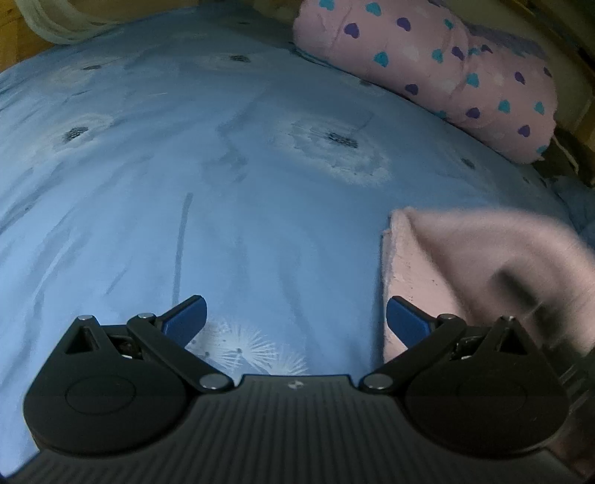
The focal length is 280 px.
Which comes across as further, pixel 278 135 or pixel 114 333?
pixel 278 135

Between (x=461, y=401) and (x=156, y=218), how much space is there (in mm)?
242

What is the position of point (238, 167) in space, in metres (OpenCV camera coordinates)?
(-0.064, -0.073, 0.293)

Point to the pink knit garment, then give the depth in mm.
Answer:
(413,275), 215 mm

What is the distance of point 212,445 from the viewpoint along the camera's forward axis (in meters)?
0.039

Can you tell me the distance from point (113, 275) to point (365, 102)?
22.98 inches

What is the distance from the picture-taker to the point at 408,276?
0.214 m

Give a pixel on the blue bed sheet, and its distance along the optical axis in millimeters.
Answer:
[186,185], 255 millimeters

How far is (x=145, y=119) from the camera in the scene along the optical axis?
311mm

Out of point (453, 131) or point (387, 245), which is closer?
point (387, 245)

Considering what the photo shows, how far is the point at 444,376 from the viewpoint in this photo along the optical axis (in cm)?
5.6

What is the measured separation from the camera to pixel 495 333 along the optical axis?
0.243 feet

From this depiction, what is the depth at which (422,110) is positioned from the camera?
66.8cm

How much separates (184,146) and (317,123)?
8.45 inches

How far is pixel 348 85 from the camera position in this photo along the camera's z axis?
2.031 feet

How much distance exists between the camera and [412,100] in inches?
26.74

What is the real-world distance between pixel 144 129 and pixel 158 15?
85.0 centimetres

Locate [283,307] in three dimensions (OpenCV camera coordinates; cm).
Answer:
(-1.0, 5.3, 19.9)

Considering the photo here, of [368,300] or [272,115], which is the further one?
[272,115]
